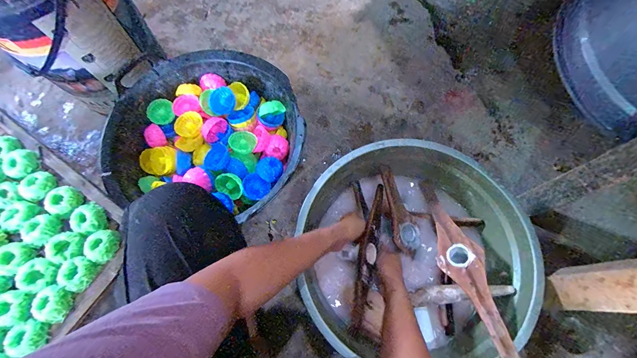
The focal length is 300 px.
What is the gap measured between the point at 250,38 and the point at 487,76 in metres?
0.71

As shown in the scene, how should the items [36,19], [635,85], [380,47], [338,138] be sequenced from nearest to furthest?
1. [635,85]
2. [36,19]
3. [338,138]
4. [380,47]

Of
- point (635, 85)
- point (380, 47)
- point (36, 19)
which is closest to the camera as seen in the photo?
point (635, 85)

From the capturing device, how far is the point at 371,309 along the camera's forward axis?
1.775 ft

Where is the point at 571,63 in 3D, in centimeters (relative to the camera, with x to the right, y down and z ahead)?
(43.4, -19.8, 51.7)

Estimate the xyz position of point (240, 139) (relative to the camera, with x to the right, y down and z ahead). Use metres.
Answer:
(-0.167, -0.086, 0.637)

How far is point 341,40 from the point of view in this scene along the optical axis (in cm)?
90.7

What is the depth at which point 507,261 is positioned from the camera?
555 millimetres

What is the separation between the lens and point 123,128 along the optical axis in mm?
657

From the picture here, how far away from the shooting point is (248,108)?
671 millimetres

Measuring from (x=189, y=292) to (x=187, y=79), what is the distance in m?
0.57

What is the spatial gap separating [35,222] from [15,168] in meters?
0.10

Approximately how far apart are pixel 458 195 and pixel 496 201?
7.8 cm

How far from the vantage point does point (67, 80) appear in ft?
2.15

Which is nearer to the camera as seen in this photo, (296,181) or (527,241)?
(527,241)

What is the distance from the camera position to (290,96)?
662 mm

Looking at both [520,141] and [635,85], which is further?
[520,141]

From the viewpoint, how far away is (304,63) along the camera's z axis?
0.86 metres

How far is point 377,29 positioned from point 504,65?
0.39 meters

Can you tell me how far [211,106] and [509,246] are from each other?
0.67 metres

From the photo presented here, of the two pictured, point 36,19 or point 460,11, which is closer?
point 36,19

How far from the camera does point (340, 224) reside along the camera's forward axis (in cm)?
52.8

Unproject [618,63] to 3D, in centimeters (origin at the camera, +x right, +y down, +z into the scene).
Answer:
(45.8, -17.6, 46.0)
